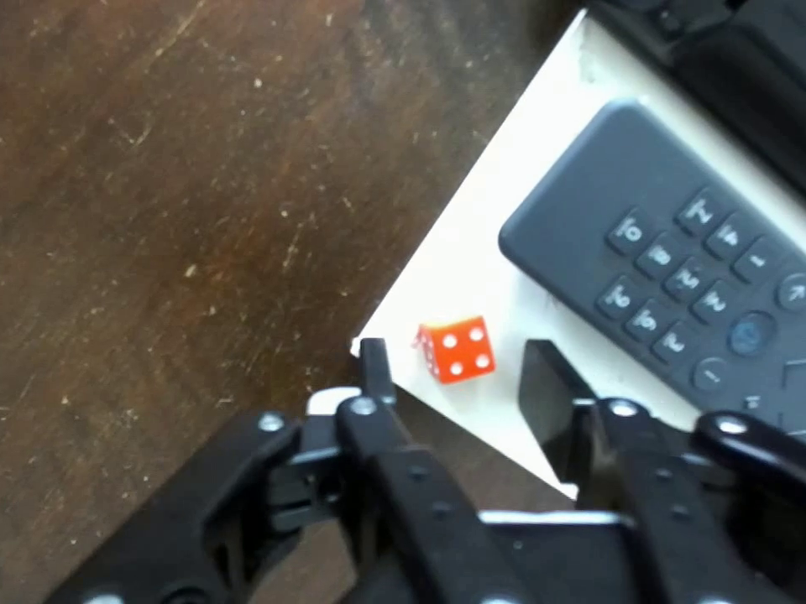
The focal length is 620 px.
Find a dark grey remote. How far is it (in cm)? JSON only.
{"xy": [716, 268], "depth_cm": 14.8}
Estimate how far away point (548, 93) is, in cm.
17.1
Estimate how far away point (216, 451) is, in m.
0.110
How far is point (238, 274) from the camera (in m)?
0.171
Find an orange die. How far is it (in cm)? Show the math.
Pixel: (458, 351)
Opposite edges: (423, 357), (490, 340)
Apparent size = √((490 − 423)² + (357 − 340)²) = 69 px
Physical size ≈ 1.8 cm
Distance = focal length × physical size / apparent size = 620 × 1.8 / 69 = 16.2 cm
